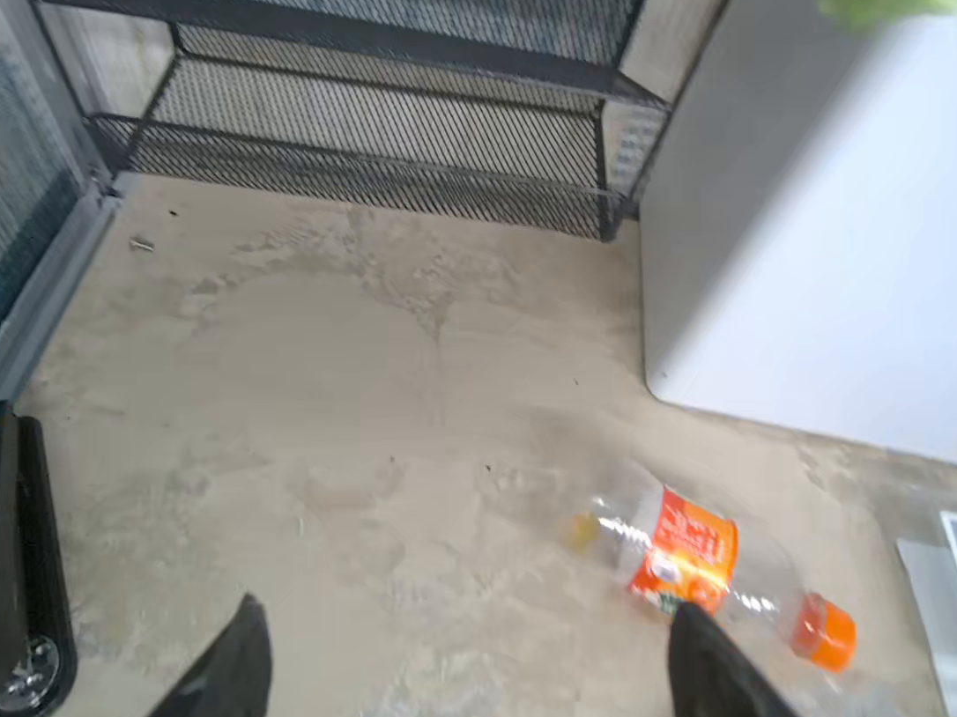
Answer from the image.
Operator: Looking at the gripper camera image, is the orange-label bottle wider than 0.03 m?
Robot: yes
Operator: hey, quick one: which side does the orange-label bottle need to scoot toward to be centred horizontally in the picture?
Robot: left
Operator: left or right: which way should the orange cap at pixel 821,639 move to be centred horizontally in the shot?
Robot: left
